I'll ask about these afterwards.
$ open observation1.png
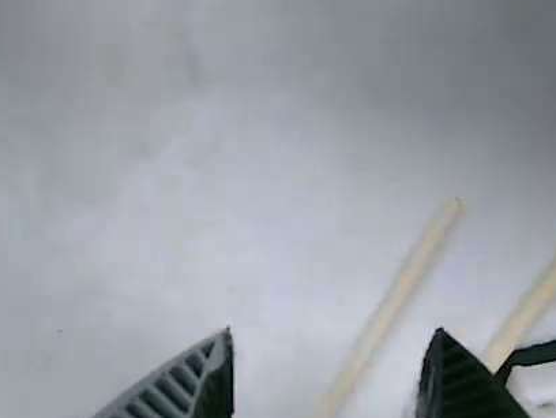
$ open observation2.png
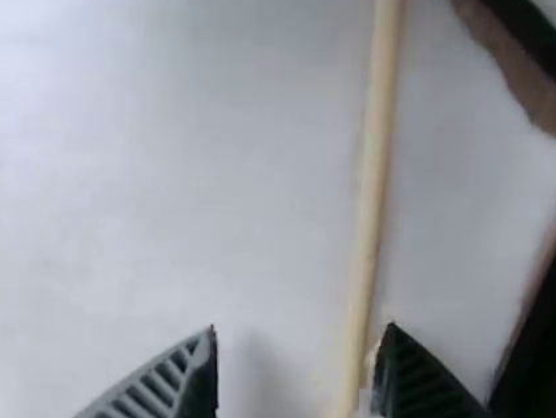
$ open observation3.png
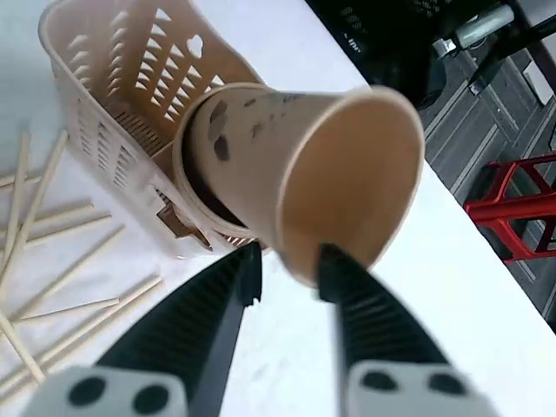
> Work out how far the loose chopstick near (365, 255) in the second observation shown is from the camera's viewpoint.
12.7 centimeters
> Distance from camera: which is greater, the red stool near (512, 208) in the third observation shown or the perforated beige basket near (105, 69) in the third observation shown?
the red stool
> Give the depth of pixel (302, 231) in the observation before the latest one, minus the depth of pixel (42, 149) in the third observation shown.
-17.0 centimeters
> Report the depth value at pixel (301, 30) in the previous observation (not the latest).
11.4 centimeters
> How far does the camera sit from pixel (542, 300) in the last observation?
185.8 centimeters
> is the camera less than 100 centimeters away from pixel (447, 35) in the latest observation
yes
